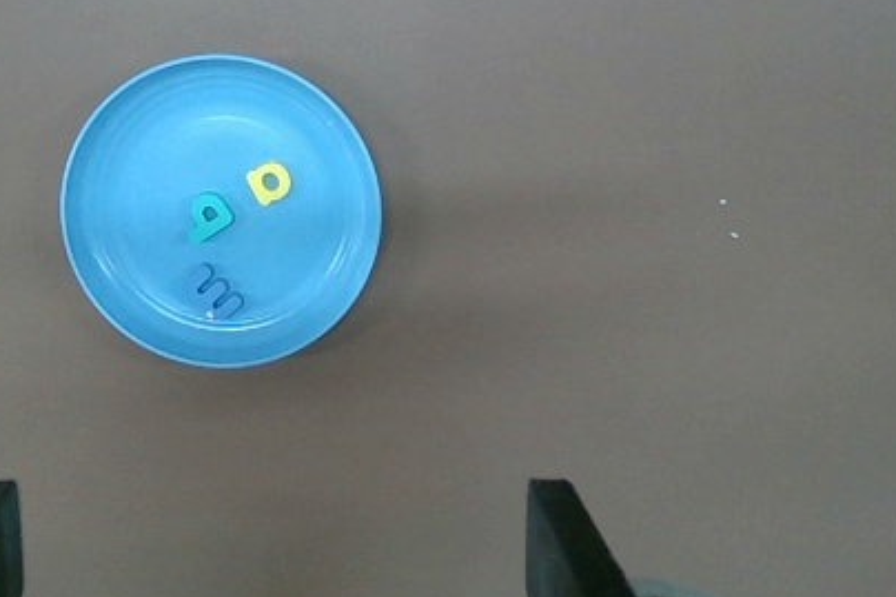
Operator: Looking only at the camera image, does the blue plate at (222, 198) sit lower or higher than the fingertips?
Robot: higher
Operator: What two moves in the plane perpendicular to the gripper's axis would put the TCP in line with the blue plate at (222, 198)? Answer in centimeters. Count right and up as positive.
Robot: (-5.9, 1.3)
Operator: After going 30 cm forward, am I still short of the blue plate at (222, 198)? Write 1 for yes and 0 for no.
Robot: 1
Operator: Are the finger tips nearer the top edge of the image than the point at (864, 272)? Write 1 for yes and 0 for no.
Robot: 0
